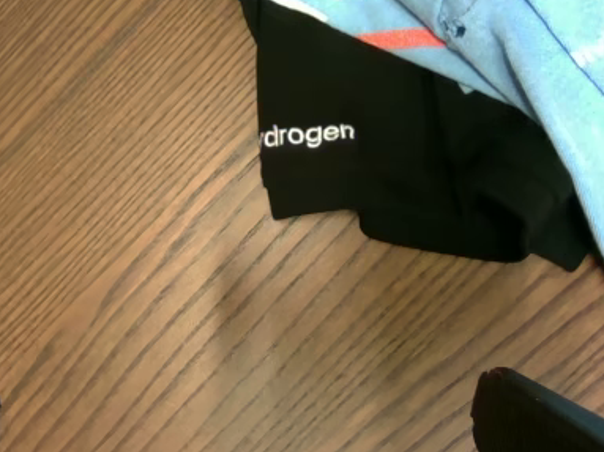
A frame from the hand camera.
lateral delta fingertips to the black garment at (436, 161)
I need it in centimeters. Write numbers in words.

Eight centimetres right

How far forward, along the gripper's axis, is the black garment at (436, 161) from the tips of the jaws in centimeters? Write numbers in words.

Thirteen centimetres

